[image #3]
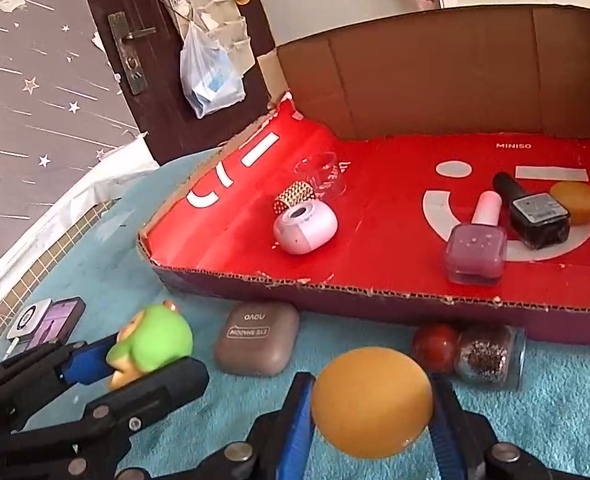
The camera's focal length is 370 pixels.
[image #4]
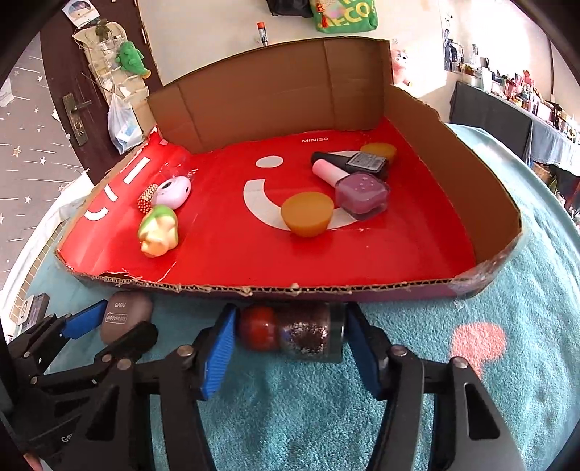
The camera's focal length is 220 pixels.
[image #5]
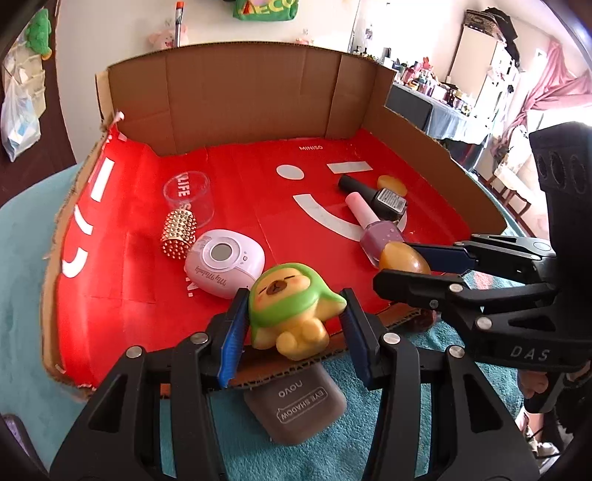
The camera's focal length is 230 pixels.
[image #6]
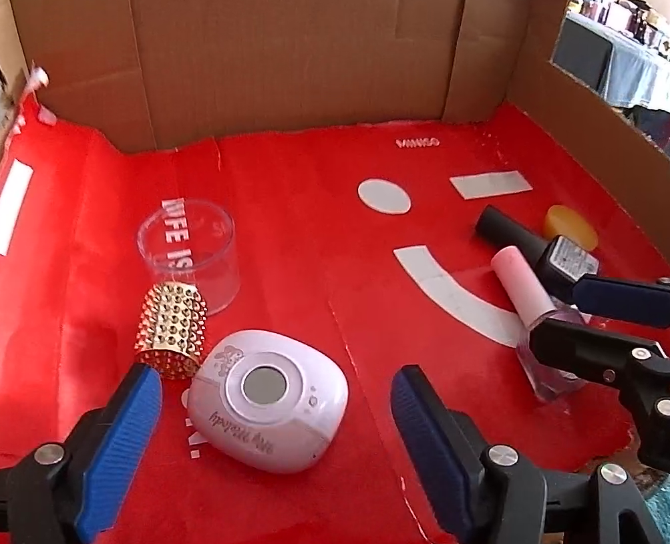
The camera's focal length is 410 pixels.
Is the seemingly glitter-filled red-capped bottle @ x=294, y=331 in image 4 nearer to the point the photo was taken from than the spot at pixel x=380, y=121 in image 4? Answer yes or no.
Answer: Yes
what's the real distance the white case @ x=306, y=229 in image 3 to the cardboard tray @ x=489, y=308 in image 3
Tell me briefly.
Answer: Estimated: 14.9 cm.
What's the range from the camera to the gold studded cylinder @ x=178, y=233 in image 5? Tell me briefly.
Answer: Maybe 14.7 cm.
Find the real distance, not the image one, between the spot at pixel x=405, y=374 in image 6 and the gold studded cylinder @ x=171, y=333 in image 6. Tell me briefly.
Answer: Roughly 8.1 cm.
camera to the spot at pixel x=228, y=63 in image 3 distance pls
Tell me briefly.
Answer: Estimated at 104.9 cm.
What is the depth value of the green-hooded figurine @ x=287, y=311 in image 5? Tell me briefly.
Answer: About 9.1 cm from the camera.
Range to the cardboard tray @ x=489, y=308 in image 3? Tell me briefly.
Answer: Looks like 13.7 cm.
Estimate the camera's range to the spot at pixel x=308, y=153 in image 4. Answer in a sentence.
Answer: Its depth is about 24.7 cm.
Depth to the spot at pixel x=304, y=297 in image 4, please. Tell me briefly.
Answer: Roughly 9.4 cm from the viewpoint.
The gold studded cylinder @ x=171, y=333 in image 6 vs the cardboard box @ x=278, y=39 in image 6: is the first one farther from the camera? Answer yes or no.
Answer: No
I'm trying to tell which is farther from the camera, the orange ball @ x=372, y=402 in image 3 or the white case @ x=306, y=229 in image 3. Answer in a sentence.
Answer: The more distant is the white case.
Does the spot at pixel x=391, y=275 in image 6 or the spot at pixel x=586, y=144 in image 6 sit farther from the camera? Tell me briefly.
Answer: the spot at pixel x=586, y=144 in image 6
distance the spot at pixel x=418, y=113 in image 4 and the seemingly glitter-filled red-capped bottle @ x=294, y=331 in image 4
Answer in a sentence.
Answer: That's roughly 19.1 cm.
